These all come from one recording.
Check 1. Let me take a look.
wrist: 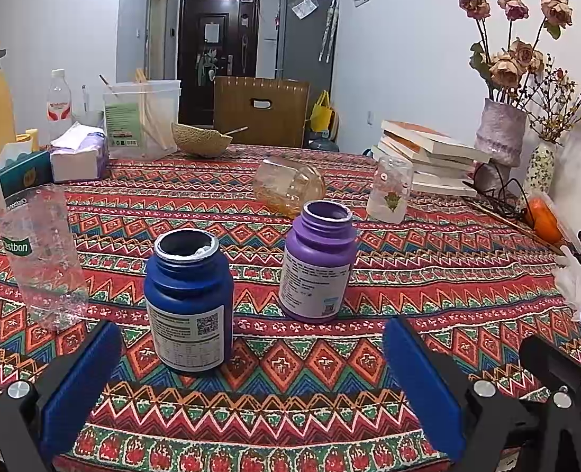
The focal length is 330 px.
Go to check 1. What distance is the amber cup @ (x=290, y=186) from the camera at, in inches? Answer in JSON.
{"value_in": 17.4}
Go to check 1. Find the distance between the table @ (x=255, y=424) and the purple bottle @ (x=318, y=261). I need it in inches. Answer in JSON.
{"value_in": 5.2}
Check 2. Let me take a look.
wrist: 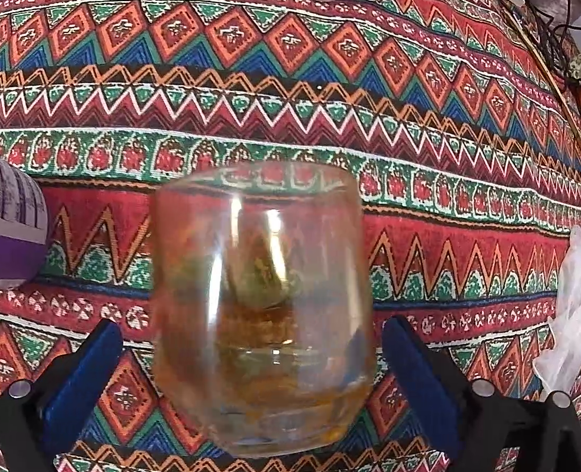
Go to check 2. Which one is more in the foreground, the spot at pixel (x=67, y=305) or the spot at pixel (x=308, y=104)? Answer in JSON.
{"value": "spot at pixel (x=67, y=305)"}
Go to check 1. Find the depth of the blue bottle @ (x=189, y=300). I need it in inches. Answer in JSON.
{"value_in": 7.5}
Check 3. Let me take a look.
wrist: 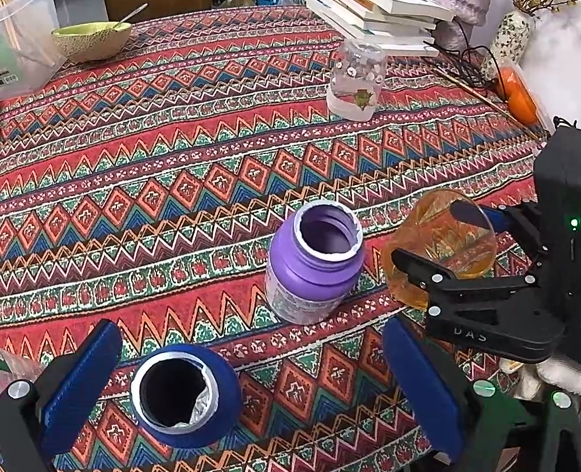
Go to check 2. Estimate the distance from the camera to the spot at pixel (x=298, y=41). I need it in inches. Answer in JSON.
{"value_in": 6.8}
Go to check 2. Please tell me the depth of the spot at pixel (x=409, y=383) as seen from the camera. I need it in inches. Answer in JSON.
{"value_in": 3.7}
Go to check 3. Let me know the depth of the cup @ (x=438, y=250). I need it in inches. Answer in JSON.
{"value_in": 8.6}
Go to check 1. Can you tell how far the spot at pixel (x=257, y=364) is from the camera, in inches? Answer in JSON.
{"value_in": 9.5}
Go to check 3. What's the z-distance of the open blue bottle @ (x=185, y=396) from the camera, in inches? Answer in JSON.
{"value_in": 5.3}
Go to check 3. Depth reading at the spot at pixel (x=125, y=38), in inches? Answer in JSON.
{"value_in": 16.2}
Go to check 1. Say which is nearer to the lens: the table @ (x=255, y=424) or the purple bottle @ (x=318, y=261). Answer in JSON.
{"value": "table"}
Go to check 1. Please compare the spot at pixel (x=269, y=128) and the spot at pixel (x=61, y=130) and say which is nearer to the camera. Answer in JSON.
{"value": "spot at pixel (x=61, y=130)"}
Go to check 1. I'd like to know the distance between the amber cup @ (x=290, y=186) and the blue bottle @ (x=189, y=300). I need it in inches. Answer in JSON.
{"value_in": 11.1}
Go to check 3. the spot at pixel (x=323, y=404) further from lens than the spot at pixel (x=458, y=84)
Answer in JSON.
{"value": false}
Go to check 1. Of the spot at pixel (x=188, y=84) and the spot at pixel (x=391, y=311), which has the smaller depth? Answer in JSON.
{"value": "spot at pixel (x=391, y=311)"}
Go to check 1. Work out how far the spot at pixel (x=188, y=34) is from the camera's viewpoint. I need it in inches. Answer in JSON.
{"value_in": 157.2}
